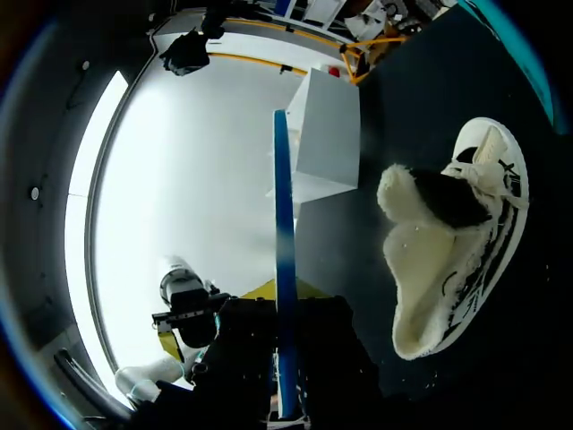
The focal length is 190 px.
Checking the point at (421, 331) against the point at (150, 202), the one with less depth is the point at (421, 331).
The distance from the camera to the point at (373, 306) comes out to 0.26 m.
Seen from the camera, the point at (127, 171) lies at a depth of 1.29 m.
The point at (268, 172) has a depth from the camera of 1.60 m.
Of the pair the point at (335, 86) and the point at (166, 188), the one farther out is the point at (166, 188).
